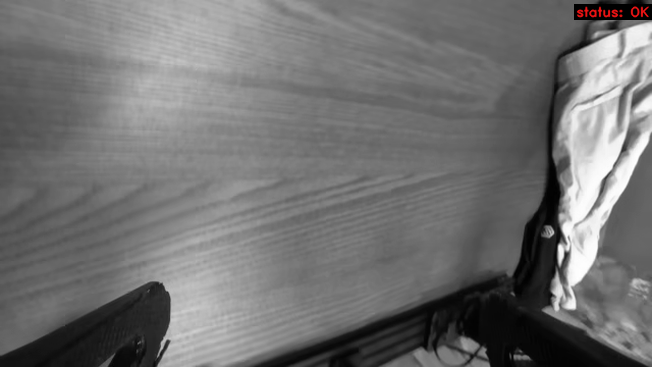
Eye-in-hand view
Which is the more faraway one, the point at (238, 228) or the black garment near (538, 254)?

The black garment near (538, 254).

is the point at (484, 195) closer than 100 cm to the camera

Yes.

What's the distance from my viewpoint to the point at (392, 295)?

45.8 cm.

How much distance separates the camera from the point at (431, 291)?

50.8 cm.

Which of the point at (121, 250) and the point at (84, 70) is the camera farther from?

The point at (121, 250).

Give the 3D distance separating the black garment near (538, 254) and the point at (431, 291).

28.8 cm.

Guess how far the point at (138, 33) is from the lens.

23.4 cm.

